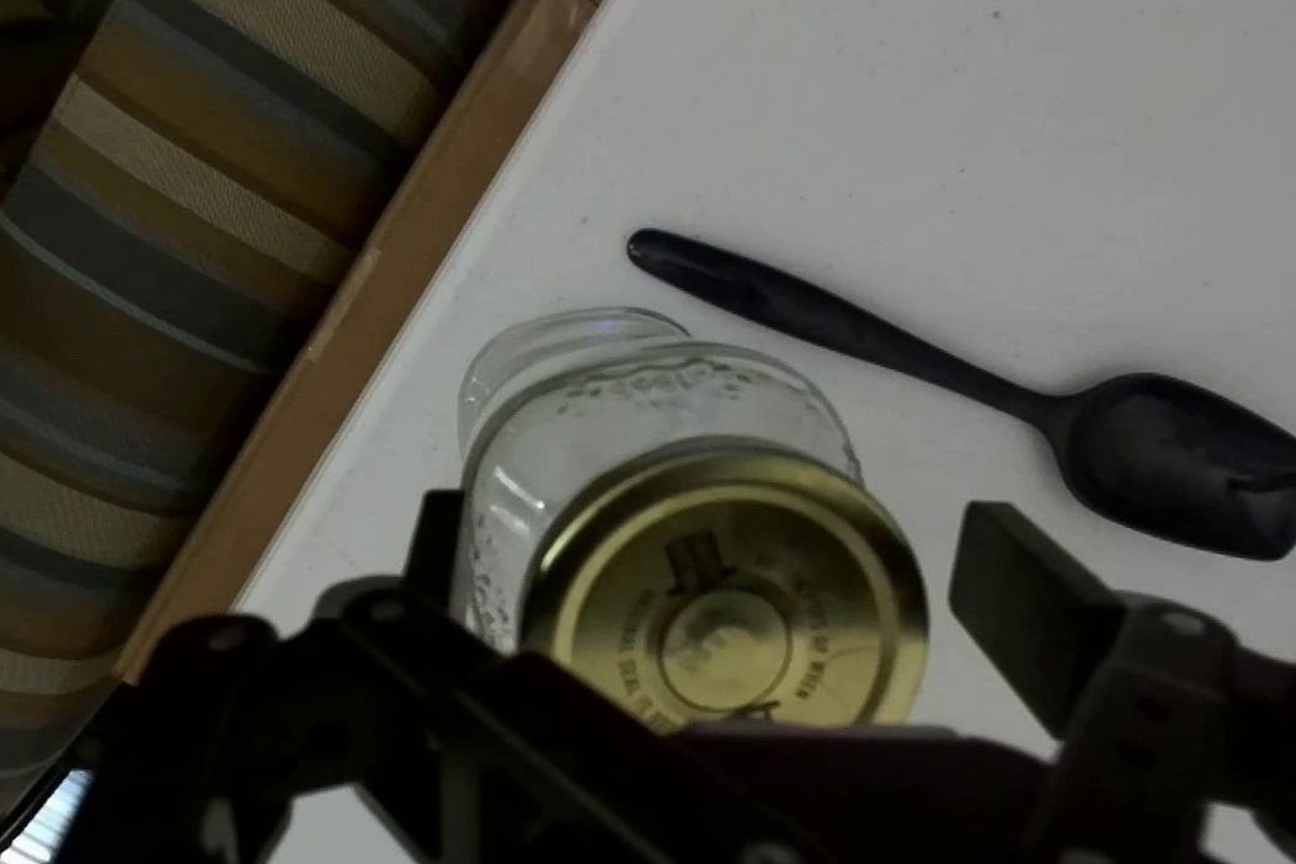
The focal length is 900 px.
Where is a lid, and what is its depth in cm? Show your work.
Position in the image: (725, 601)
Endpoints: (531, 589), (919, 577)
Span in the image = √((919 − 531)² + (589 − 577)²) = 388 px
True span ≈ 6.2 cm
Depth = focal length × true span / span in the image = 900 × 6.2 / 388 = 14.4 cm
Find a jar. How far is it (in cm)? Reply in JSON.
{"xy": [686, 558], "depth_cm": 13.9}
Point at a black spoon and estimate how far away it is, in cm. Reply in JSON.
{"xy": [1184, 468], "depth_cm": 30.9}
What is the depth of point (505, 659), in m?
0.098
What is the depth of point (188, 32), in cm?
32.1
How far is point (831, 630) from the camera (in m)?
0.143
